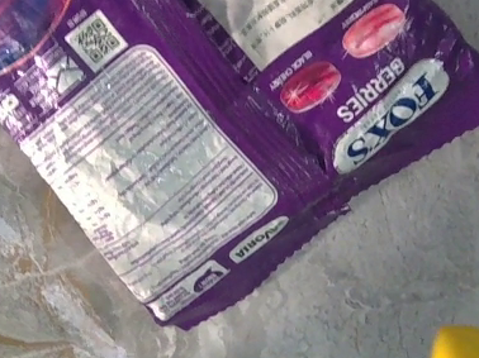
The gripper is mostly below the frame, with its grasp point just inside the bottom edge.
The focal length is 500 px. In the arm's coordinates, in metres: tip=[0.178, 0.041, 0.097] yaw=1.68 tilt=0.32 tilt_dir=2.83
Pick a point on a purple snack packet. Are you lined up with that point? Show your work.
Purple snack packet: at (203, 58)
Where the gripper would land: (183, 257)
Error right in the image ≈ 0.005 m
Error up in the image ≈ 0.059 m
Image right, in the arm's axes = (cos(yaw), sin(yaw)) = (cos(1.68), sin(1.68)) = (-0.109, 0.994)
Image up, in the arm's axes = (-sin(yaw), cos(yaw)) = (-0.994, -0.109)
Move = error right × image right + error up × image up = 0.005 × (-0.109, 0.994) + 0.059 × (-0.994, -0.109) = (-0.059, -0.001) m
New position = tip + move = (0.178, 0.041) + (-0.059, -0.001) = (0.119, 0.040) m
Length of the move = √((-0.059)² + (-0.001)²) = 0.059 m
Lined up (within 0.02 m)? 0.059 ≥ 0.02, so no
